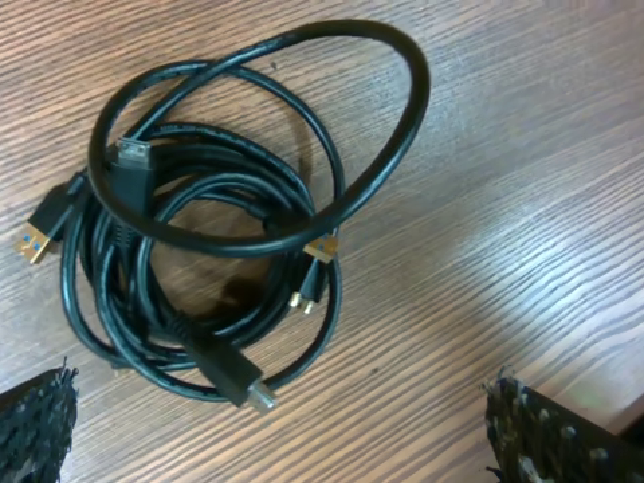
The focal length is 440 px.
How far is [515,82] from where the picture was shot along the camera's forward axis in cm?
25.9

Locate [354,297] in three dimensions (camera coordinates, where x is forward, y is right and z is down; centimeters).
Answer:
(24.4, 1.8, 3.1)

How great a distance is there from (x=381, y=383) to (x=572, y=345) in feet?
0.530

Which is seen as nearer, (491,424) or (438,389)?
(491,424)

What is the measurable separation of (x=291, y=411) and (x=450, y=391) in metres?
0.111

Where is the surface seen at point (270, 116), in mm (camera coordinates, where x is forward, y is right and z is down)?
(203, -25, -59)

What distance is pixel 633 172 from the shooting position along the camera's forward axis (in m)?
0.318

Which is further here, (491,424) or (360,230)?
(360,230)

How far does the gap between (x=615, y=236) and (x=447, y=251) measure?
14.8 centimetres

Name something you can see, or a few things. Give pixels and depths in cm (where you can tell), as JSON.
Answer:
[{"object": "cables", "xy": [106, 302]}, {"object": "table", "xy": [556, 201], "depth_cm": 29.2}]

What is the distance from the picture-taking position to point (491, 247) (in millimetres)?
278

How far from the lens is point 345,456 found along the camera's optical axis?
266 mm

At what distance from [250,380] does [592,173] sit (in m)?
0.270

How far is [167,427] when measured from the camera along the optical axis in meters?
0.214

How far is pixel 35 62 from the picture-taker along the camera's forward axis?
16.1 cm

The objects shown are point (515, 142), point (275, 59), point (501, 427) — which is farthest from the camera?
point (515, 142)

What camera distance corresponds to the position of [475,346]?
291 mm

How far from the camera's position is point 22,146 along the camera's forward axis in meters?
0.164
